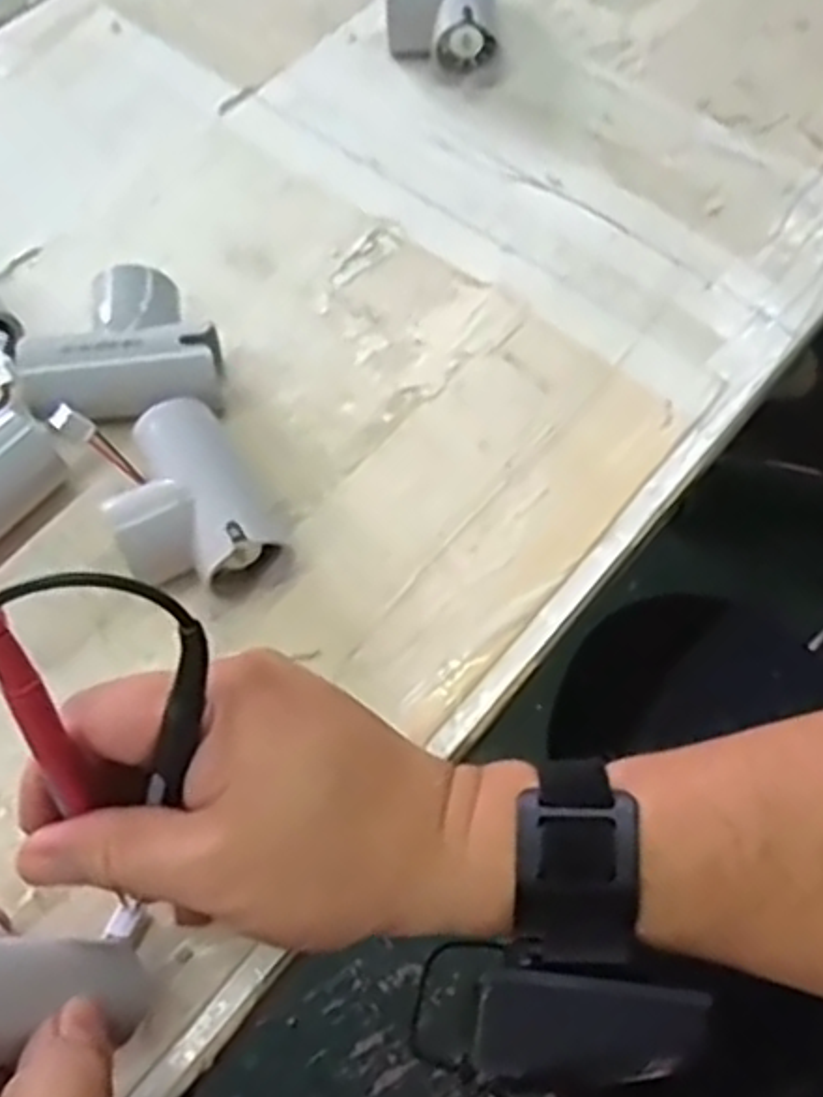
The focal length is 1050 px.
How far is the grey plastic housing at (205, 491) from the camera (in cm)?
39.3
